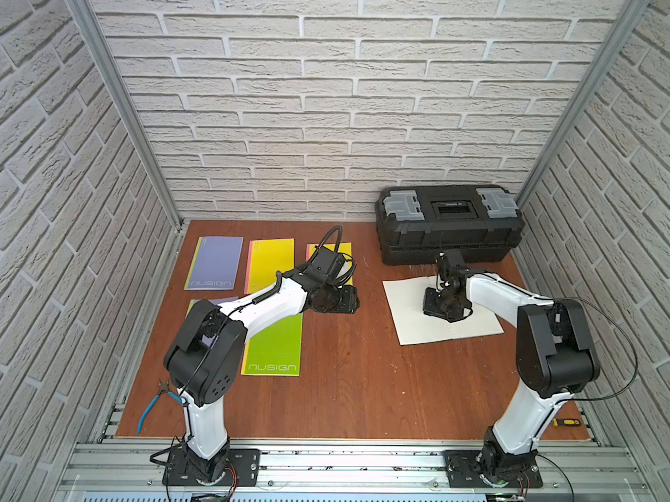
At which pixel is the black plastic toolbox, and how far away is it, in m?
(416, 224), 0.995 m
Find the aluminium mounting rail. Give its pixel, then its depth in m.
(593, 467), 0.776 m
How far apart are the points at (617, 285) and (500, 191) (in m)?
0.414
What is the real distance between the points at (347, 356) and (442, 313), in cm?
26.9
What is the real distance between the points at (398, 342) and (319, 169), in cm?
58.1
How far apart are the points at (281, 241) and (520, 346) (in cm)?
81.6
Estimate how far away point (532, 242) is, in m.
1.132
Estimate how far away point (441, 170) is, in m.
1.114
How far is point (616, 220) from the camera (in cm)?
80.6
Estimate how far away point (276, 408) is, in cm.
84.0
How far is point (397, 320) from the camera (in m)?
0.992
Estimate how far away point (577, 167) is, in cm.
93.9
